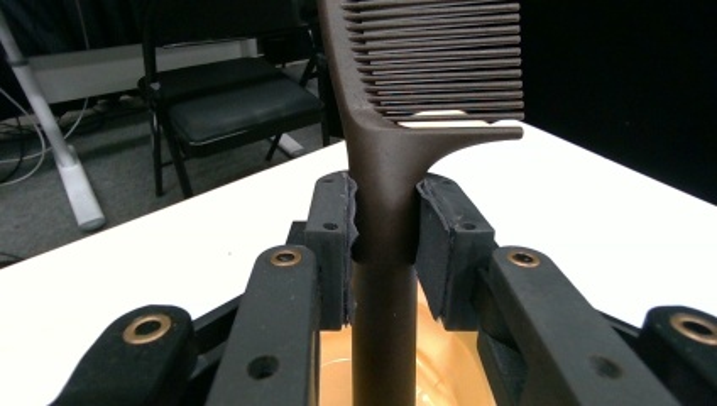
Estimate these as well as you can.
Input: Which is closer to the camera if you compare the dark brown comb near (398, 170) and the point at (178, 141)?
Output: the dark brown comb near (398, 170)
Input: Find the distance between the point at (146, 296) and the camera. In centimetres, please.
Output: That's 22.8 cm.
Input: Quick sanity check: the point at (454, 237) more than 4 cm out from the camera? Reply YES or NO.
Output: YES.
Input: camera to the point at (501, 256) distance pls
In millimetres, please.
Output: Around 75 mm.
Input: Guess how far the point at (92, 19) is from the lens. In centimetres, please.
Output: About 135.2 cm.
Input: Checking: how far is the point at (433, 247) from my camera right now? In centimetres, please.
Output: About 8.9 cm.
